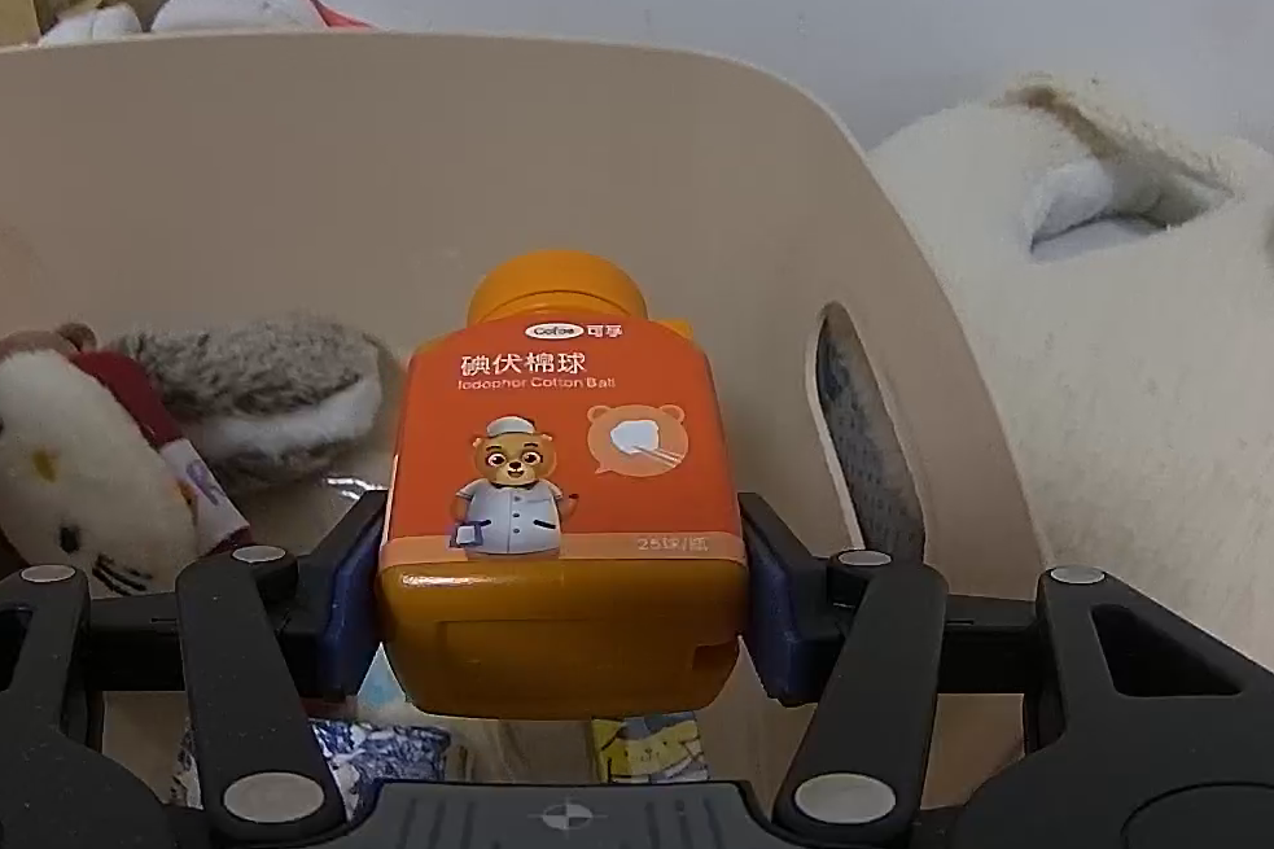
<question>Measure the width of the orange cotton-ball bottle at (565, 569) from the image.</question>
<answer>Close to 4.4 centimetres.</answer>
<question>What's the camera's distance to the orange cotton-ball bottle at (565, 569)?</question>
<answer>Maybe 11.1 centimetres.</answer>
